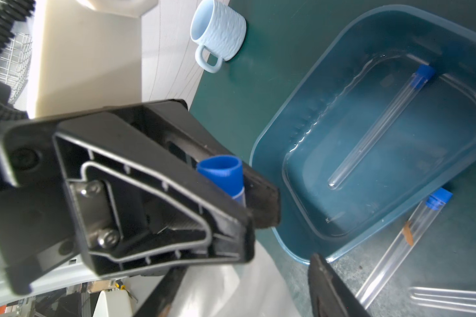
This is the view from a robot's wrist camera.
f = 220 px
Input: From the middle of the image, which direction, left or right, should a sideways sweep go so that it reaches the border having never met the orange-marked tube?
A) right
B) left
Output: B
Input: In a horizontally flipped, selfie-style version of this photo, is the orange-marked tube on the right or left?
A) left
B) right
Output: A
